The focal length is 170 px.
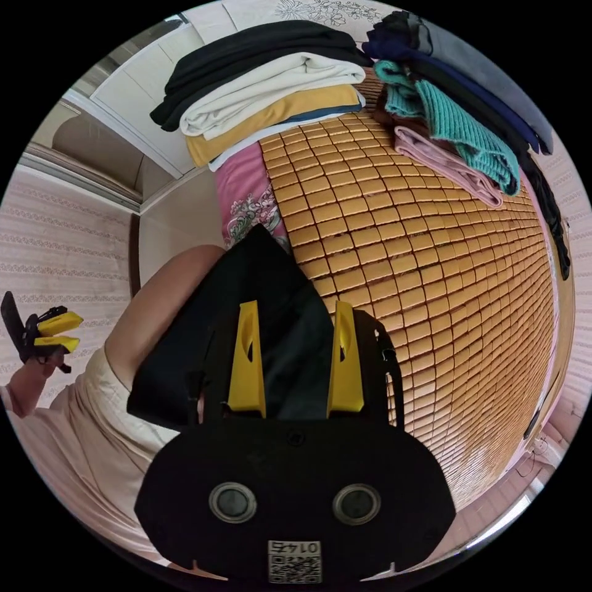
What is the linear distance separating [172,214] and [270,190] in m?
1.045

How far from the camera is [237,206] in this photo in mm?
242

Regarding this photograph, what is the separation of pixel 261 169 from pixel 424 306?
0.321 meters

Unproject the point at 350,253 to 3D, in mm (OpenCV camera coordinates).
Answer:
(69, -63, 215)

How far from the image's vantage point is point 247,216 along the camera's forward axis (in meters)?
0.236

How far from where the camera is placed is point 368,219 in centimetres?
21.0

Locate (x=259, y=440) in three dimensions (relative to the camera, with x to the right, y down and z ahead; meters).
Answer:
(-0.012, 0.043, 0.043)

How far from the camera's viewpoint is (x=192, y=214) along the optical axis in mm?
824

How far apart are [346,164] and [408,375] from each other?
12.84 inches

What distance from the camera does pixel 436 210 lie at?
0.190 meters

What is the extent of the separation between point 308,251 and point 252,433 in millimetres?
210

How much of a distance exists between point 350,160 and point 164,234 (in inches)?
45.42

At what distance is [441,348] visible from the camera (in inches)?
7.68

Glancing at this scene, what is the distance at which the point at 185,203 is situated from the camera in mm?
833

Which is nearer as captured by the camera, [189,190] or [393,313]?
[393,313]

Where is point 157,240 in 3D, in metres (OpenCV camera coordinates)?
(-0.912, -0.396, 0.869)

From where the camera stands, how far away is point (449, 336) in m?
0.192

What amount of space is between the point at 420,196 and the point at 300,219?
191 millimetres

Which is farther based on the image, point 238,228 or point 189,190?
point 189,190

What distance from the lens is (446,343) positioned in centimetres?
19.3
